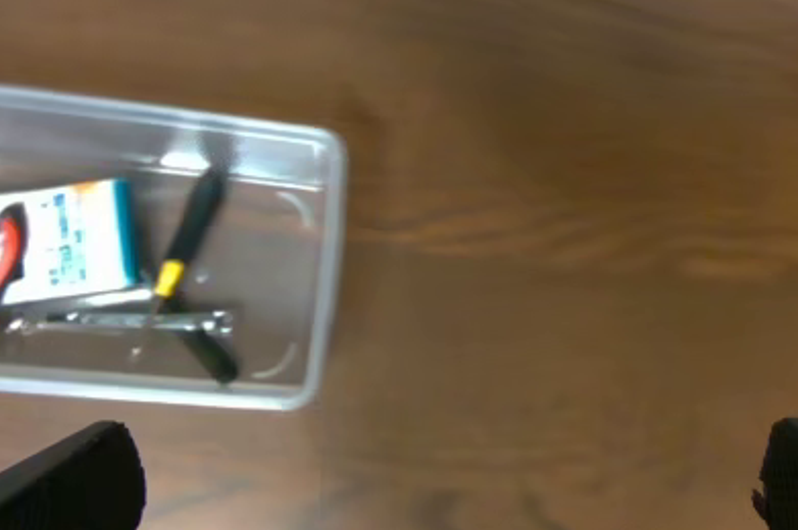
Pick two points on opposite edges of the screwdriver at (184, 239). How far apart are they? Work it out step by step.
True span ~ 12.9 cm
Edge pixels: (141, 327), (218, 172)
Span in pixels = sqrt((218 - 141)**2 + (327 - 172)**2) = 173 px
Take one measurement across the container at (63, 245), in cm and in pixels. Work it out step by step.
True span ~ 18.7 cm
Edge pixels: (51, 394), (76, 95)
Span in pixels = sqrt((76 - 51)**2 + (394 - 95)**2) = 300 px
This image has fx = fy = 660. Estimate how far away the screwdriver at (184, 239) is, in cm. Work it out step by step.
Depth = focal length * true span / span in pixels = 660 * 12.9 / 173 = 49.2 cm
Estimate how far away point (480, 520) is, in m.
0.49
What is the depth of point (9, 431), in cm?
46.0
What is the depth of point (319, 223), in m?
0.53
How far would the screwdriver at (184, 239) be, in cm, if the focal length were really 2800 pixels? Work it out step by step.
Depth = focal length * true span / span in pixels = 2800 * 12.9 / 173 = 208.8 cm
